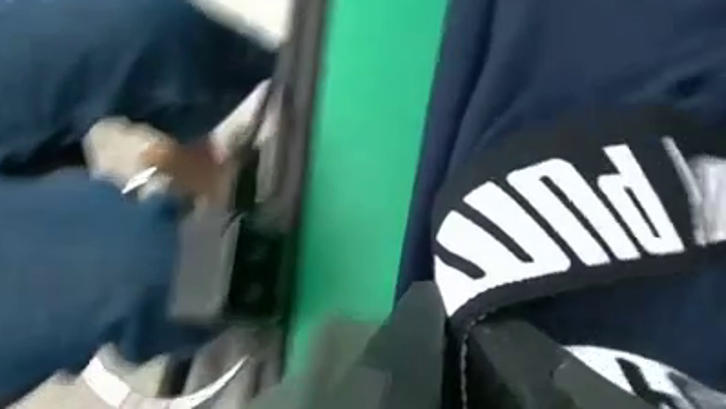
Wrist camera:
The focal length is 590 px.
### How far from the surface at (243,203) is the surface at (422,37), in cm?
Around 12.0 centimeters

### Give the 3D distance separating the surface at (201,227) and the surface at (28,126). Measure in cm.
Around 41.6 centimeters

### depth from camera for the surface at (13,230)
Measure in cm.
Around 51.2 centimeters

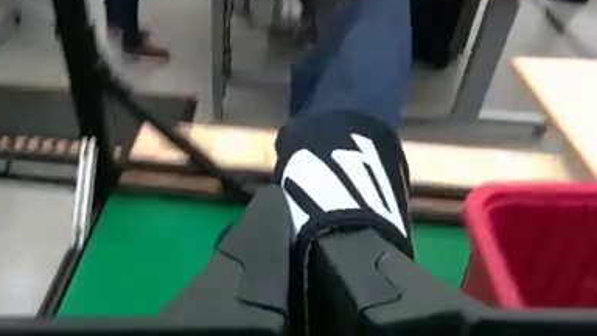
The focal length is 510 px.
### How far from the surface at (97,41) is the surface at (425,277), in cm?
Around 64.8 centimeters

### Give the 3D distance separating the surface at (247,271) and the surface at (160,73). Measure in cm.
Around 266.1 centimeters

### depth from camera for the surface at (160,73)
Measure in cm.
Around 257.8 centimeters

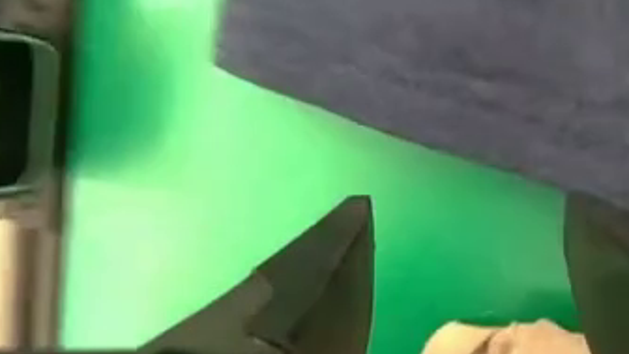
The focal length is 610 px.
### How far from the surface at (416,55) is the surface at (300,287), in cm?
Around 7.8 centimeters

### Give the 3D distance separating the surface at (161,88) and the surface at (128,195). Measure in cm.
Around 3.4 centimeters

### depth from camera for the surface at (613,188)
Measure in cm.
Around 12.4 centimeters

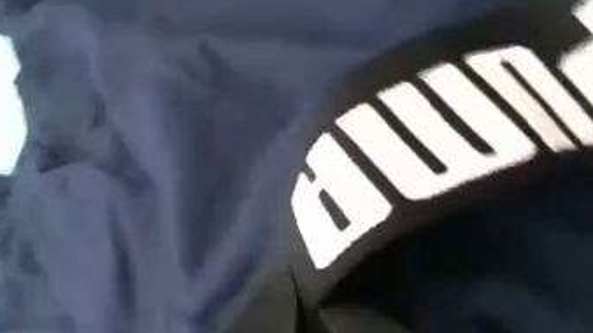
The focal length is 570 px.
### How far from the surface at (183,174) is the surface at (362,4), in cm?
Around 7.8 centimeters

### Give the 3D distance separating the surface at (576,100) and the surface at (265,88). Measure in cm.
Around 9.0 centimeters

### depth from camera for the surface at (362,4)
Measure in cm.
Around 16.1 centimeters

